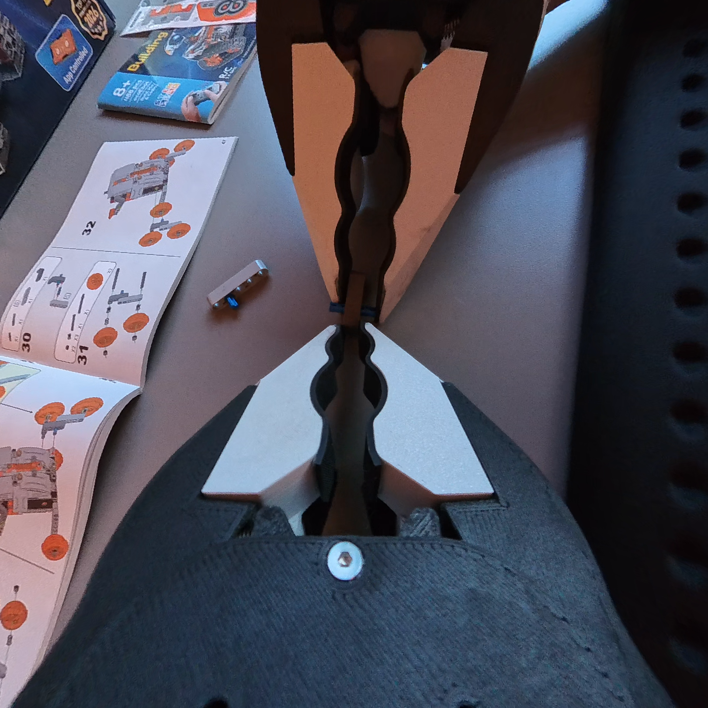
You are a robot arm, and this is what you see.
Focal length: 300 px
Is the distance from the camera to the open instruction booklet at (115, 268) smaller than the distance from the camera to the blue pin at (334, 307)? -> no
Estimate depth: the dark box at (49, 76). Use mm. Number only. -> 252
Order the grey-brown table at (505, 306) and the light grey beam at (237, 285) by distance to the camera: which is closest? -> grey-brown table
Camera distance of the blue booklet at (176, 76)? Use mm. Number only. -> 241
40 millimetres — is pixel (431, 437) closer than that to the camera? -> no
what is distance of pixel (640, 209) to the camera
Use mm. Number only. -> 125
